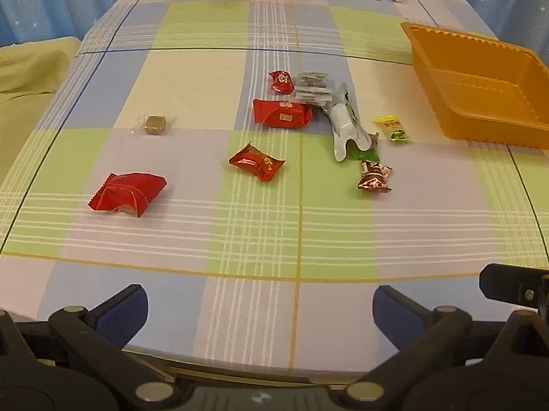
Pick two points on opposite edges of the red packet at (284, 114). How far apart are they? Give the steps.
True span ~ 6.6 cm
Edges: (254, 112), (312, 116)
Apparent span = sqrt((312 - 254)**2 + (116 - 112)**2) = 58 px
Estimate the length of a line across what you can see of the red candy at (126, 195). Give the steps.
True span ~ 3.6 cm
Edges: (124, 211), (130, 173)
Apparent span = sqrt((130 - 124)**2 + (211 - 173)**2) = 38 px
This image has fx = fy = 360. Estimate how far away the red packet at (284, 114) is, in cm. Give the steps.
Depth = focal length * true span / apparent span = 360 * 6.6 / 58 = 41.0 cm
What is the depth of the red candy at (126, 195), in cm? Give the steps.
Depth = focal length * true span / apparent span = 360 * 3.6 / 38 = 34.1 cm
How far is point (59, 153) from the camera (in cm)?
38.1
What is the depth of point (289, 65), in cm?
48.2
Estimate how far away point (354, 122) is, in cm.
38.3
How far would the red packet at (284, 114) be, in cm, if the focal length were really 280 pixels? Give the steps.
Depth = focal length * true span / apparent span = 280 * 6.6 / 58 = 31.9 cm
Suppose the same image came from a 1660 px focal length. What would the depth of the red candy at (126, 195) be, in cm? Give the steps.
Depth = focal length * true span / apparent span = 1660 * 3.6 / 38 = 157.3 cm
